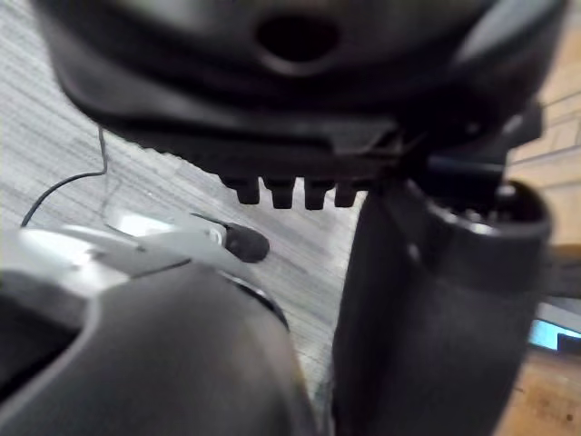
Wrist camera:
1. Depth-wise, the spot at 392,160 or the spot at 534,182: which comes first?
The nearer to the camera, of the spot at 392,160 and the spot at 534,182, is the spot at 392,160.
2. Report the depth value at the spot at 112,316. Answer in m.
The spot at 112,316 sits 0.06 m from the camera.
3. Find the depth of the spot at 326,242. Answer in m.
The distance from the camera to the spot at 326,242 is 0.60 m.
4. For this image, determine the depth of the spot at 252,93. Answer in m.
The spot at 252,93 lies at roughly 0.05 m from the camera.
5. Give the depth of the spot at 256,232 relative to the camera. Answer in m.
The scene depth at the spot at 256,232 is 0.54 m.
